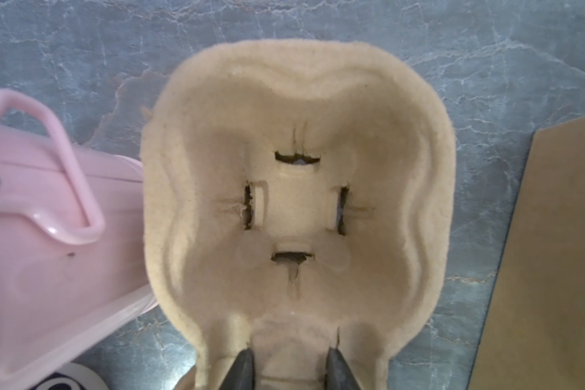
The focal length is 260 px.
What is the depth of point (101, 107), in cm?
15.1
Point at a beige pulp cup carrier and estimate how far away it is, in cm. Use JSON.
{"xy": [313, 99], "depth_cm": 8.9}
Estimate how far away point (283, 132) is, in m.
0.109
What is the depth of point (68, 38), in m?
0.151
